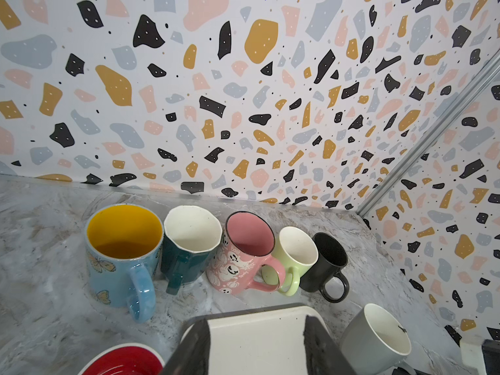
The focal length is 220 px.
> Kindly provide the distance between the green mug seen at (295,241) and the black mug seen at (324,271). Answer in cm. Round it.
8 centimeters
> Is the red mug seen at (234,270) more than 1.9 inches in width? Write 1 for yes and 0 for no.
1
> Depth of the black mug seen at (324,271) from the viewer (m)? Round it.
0.44 meters
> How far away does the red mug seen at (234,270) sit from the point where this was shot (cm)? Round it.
35 centimeters
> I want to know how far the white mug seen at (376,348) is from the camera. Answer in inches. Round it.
13 inches
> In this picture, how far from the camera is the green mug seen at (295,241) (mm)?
444 millimeters
